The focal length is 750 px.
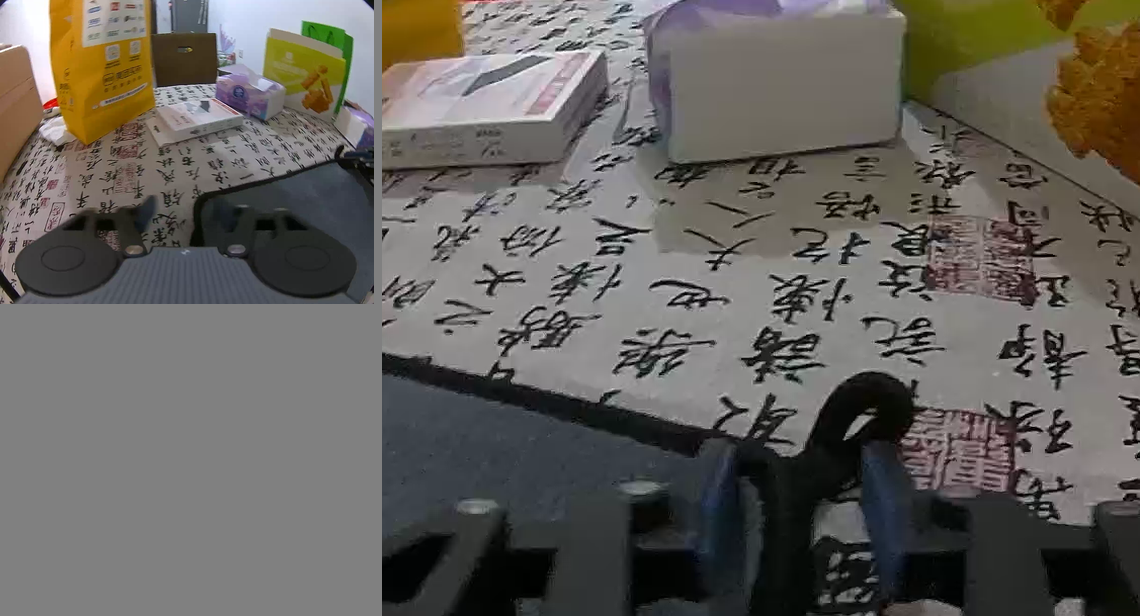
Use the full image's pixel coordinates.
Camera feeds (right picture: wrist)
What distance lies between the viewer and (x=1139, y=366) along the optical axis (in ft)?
0.68

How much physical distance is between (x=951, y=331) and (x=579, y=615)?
0.18 meters

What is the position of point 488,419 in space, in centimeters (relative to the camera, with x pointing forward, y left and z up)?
(19.0, 7.2, -3.0)

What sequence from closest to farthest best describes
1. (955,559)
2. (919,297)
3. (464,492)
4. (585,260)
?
(955,559) < (464,492) < (919,297) < (585,260)

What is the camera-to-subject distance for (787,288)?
244 mm

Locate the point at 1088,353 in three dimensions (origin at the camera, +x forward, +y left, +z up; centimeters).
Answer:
(21.2, -9.8, -1.4)

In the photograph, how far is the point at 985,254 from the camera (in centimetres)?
25.5

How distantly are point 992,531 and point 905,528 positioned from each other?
1.2cm

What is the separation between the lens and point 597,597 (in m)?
0.07

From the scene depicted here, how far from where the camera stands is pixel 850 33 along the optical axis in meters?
0.29

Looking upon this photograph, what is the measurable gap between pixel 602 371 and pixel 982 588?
6.35 inches

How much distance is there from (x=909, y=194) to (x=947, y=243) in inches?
1.37

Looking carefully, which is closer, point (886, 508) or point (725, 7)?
point (886, 508)

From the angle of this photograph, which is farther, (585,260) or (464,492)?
(585,260)

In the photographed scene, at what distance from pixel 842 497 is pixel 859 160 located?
0.568 feet

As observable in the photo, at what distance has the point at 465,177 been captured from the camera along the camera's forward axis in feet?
1.03

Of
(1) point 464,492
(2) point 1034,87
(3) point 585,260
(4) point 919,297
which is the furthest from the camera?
(2) point 1034,87

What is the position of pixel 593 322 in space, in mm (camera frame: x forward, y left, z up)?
(234, 53, -5)

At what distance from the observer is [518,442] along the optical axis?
18.3 cm

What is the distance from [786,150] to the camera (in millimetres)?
313

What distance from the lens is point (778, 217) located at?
0.28 m

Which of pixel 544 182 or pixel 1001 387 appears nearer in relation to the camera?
pixel 1001 387

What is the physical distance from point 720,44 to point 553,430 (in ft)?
0.55
